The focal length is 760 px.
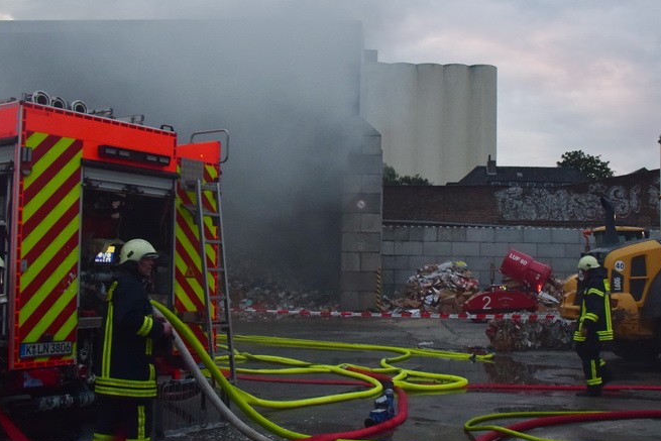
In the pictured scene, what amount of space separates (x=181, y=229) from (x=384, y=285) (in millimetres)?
12251

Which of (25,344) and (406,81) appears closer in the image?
(25,344)

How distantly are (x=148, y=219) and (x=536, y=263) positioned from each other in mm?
10317

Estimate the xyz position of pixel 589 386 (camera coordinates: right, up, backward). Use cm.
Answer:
(250, -159, -717)

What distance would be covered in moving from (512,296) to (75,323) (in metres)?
10.2

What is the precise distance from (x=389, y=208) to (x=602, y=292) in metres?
18.9

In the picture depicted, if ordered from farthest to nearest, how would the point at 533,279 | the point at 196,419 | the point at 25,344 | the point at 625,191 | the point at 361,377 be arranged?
the point at 625,191 → the point at 533,279 → the point at 361,377 → the point at 196,419 → the point at 25,344

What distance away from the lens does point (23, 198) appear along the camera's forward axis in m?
4.80

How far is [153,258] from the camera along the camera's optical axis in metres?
4.81

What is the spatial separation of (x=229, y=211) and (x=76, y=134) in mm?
13504

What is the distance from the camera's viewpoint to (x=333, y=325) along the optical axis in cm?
1410

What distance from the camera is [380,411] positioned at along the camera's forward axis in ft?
18.3

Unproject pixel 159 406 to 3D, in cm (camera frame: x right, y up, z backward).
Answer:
(-116, -127, -529)

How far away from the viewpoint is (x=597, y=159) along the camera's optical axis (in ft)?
145

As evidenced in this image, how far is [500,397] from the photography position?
7091mm

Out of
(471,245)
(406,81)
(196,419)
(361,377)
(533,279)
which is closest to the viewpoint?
(196,419)

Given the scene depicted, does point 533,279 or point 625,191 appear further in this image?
point 625,191

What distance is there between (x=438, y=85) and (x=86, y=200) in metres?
44.3

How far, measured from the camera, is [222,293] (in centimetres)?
595

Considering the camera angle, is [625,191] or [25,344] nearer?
[25,344]

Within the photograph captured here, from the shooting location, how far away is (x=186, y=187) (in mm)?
5801

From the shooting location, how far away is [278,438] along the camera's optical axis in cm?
537

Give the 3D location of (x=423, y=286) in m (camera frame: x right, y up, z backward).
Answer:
(2.08, -1.47, -16.95)
